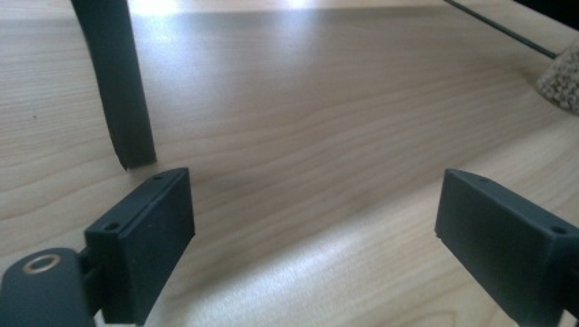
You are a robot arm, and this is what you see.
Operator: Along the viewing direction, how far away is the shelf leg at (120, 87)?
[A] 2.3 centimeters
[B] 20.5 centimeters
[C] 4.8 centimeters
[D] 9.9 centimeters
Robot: D
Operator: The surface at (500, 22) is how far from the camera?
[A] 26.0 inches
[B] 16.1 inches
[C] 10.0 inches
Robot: B
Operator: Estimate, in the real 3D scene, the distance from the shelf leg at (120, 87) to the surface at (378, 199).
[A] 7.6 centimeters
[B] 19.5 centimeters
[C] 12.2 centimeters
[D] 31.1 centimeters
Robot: C
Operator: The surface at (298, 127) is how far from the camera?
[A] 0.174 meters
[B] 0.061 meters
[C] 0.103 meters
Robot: A
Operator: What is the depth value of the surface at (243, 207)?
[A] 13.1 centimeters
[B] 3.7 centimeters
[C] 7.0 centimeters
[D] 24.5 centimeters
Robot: A
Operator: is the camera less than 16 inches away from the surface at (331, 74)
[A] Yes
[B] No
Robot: A
